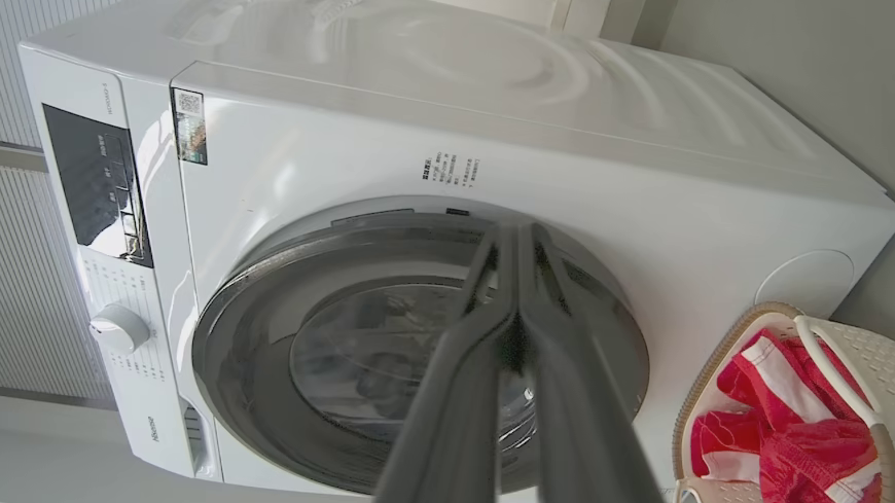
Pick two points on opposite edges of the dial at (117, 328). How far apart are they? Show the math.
True size ≈ 5.5 cm
Edge pixels: (99, 310), (137, 348)
Apparent size = √((137 - 99)² + (348 - 310)²) = 54 px
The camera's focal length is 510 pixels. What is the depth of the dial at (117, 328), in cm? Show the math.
Depth = focal length · true size / apparent size = 510 · 5.5 / 54 = 51.9 cm
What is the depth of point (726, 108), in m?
0.66
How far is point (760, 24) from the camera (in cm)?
84.0
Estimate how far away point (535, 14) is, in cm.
141.2
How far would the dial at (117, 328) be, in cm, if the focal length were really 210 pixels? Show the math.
Depth = focal length · true size / apparent size = 210 · 5.5 / 54 = 21.4 cm
